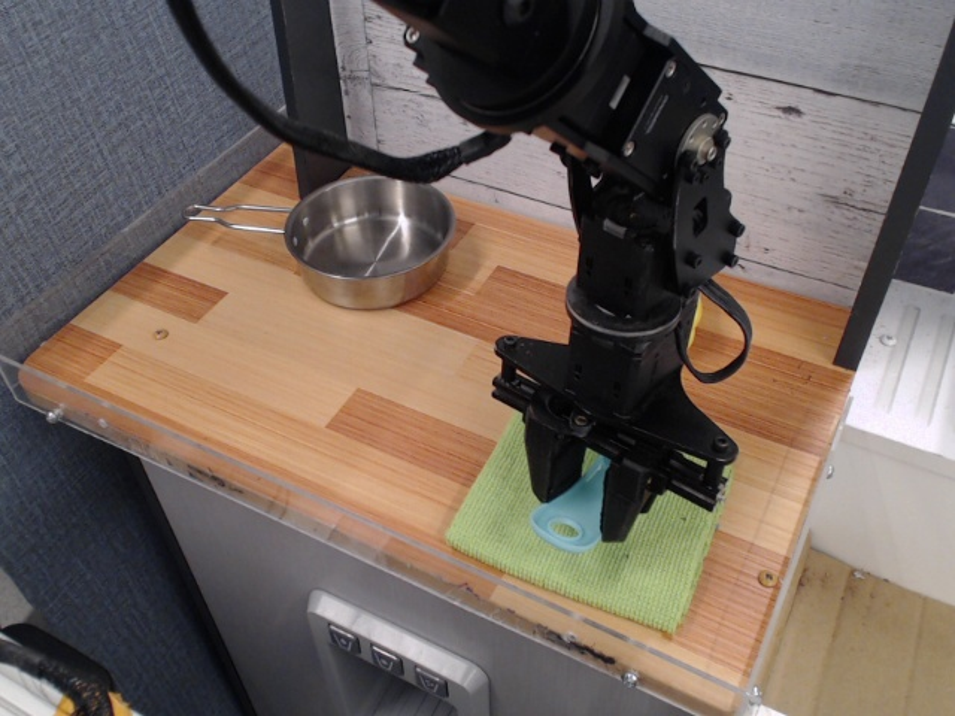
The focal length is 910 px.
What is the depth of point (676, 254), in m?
0.278
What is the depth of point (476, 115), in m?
0.211
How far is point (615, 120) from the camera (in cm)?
24.0
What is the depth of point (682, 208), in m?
0.265
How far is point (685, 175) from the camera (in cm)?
25.7
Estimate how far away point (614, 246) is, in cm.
29.1
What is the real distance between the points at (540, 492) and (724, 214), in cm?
14.8
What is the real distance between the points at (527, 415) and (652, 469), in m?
0.054
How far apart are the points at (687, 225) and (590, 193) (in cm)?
4.2
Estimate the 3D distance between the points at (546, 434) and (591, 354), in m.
0.048
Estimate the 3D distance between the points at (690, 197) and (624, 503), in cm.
13.3
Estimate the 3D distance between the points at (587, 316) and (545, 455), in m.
0.080
